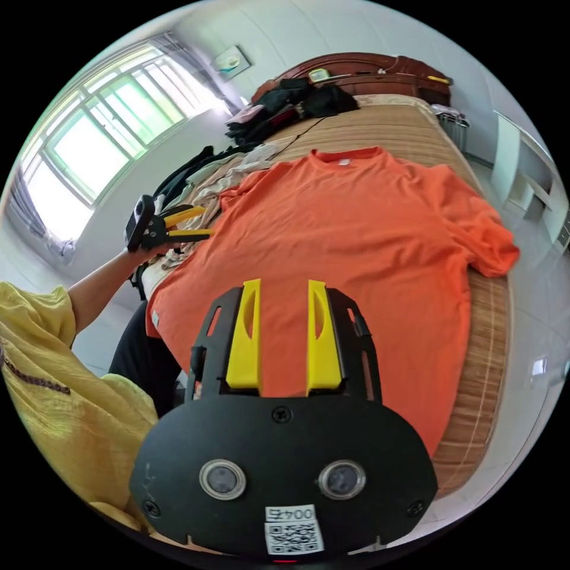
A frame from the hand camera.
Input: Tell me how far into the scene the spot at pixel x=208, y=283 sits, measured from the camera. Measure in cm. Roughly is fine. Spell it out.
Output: Forty centimetres
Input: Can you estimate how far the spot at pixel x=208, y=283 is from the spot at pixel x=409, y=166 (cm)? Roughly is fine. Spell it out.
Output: Sixty-six centimetres
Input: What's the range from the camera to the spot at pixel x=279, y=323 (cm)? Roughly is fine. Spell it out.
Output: Twenty-seven centimetres
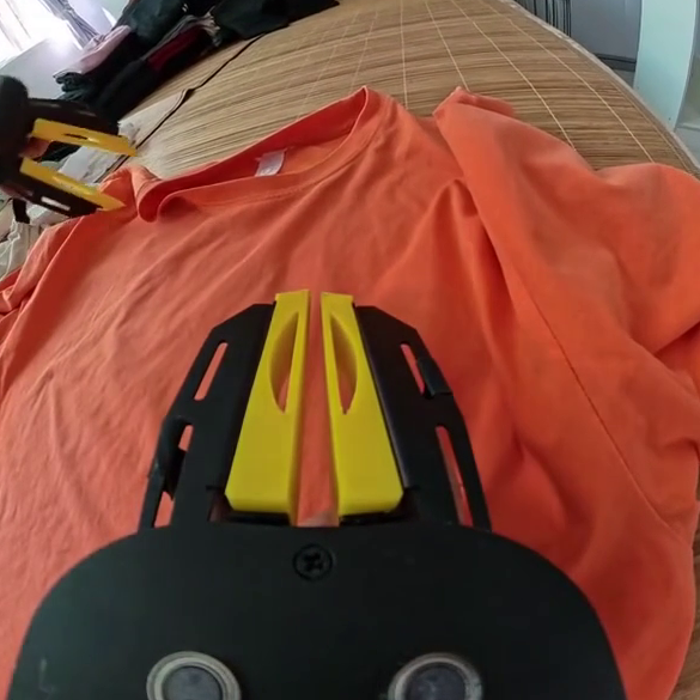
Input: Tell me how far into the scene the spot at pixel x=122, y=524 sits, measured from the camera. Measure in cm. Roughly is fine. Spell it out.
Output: Seventeen centimetres
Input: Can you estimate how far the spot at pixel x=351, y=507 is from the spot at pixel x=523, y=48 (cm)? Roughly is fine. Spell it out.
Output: Sixty centimetres
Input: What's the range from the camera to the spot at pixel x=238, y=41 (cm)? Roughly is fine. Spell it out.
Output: Ninety-three centimetres
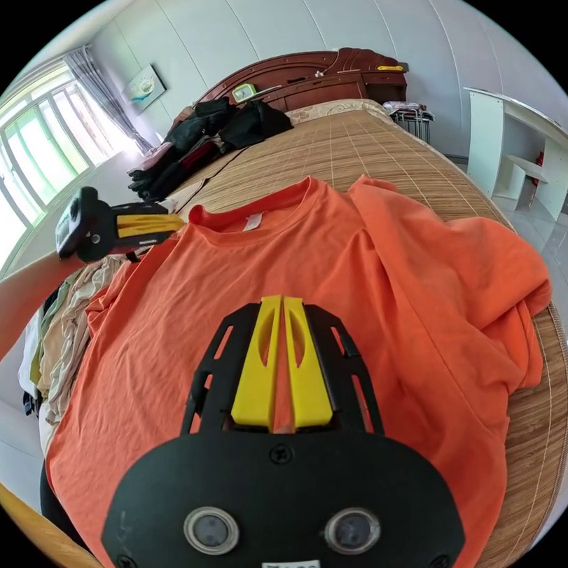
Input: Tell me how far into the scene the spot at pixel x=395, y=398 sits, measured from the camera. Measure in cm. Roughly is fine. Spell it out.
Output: Twelve centimetres
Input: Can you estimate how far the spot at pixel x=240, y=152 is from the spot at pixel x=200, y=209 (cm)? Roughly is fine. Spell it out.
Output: Ninety-seven centimetres
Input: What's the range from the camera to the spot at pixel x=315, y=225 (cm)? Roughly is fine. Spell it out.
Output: Twenty-eight centimetres
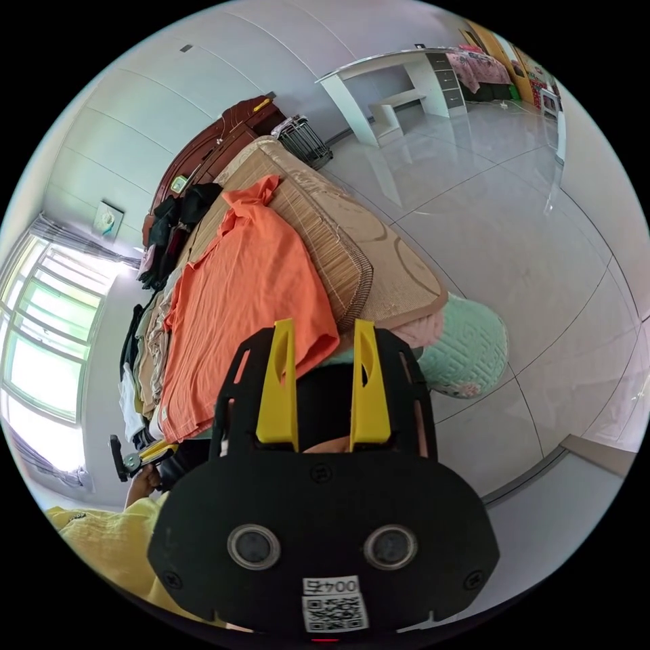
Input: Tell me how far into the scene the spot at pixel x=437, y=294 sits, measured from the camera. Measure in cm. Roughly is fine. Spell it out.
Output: Twenty-three centimetres
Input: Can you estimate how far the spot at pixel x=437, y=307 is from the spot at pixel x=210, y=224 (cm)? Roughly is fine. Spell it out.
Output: One hundred thirty-eight centimetres
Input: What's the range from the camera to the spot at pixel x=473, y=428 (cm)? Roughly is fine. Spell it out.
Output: Fifty-seven centimetres
